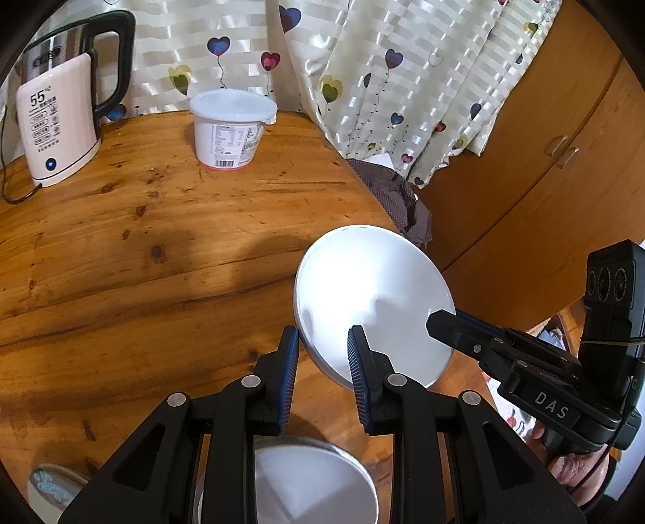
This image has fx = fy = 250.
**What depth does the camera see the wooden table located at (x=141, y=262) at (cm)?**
about 19.5 cm

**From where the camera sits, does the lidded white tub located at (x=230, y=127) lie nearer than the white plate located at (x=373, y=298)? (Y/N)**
N

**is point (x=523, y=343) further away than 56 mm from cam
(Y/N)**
Y

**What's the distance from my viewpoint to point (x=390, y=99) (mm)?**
about 611 mm

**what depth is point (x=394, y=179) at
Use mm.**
about 691 mm

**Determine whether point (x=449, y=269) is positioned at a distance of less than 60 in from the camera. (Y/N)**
Y

